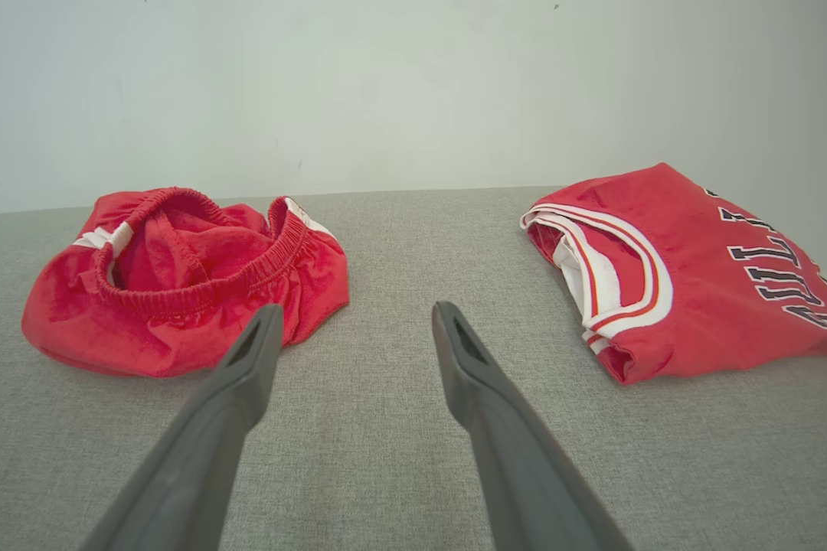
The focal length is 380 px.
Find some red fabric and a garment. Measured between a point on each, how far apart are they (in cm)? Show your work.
Red fabric: pixel (211, 262), depth ≈ 22.3 cm
Garment: pixel (704, 299), depth ≈ 22.6 cm
Offset in the image plane ≈ 30.3 cm
Depth offset = 22.6 - 22.3 = 0.3 cm
Total distance = sqrt(offset in the image plane^2 + depth offset^2) = sqrt(30.3^2 + 0.3^2) = 30.3 cm
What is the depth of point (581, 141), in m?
0.592
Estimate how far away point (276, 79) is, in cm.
55.8
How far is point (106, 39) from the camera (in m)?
0.530
